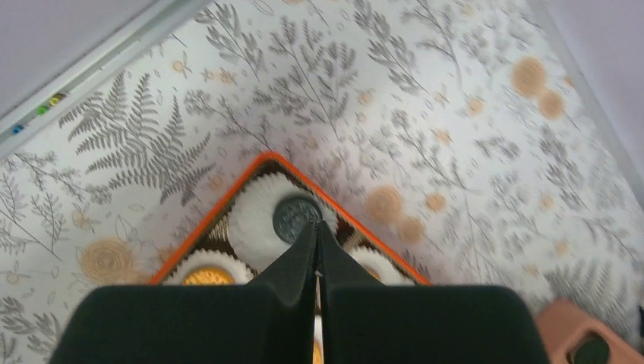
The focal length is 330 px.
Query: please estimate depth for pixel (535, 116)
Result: 345 millimeters
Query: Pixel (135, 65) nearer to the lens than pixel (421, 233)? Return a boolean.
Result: True
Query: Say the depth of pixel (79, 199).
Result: 285 millimeters
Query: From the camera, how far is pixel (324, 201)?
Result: 306 millimeters
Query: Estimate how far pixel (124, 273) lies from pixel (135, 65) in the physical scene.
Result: 187 millimeters
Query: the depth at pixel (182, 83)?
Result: 287 millimeters
